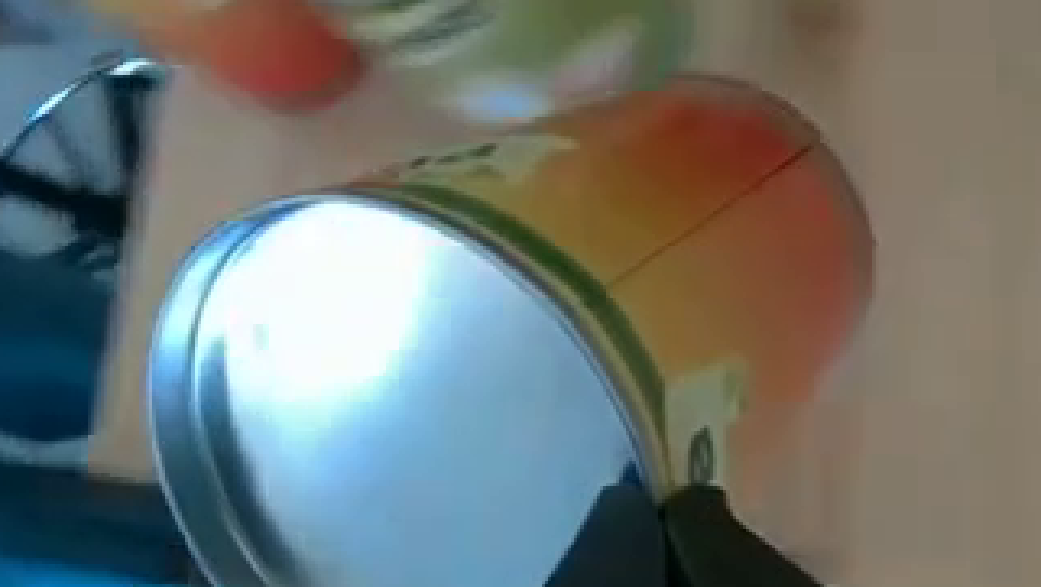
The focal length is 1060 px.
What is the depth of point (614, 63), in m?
0.251
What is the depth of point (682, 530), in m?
0.090
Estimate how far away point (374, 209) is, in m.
0.113
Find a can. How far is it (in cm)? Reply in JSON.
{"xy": [501, 329], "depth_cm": 12.0}
